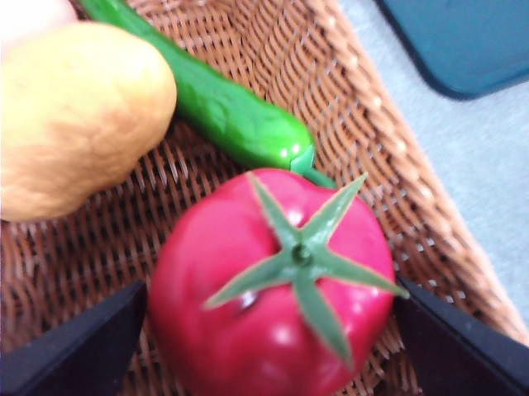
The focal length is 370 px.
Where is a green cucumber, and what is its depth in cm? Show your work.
Position in the image: (223, 112)
Endpoints: (188, 120), (220, 73)
Span in pixels = √((220 - 188)² + (120 - 73)²) = 57 px
True span ≈ 2.8 cm
Distance from the camera = focal length × true span / span in pixels = 370 × 2.8 / 57 = 18.2 cm
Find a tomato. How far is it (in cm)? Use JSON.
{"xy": [269, 289], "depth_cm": 9.9}
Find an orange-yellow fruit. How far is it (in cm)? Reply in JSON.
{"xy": [74, 115], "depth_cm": 14.0}
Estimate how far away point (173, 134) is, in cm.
19.8
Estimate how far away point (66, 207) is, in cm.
15.9
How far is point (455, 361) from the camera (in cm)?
8.7
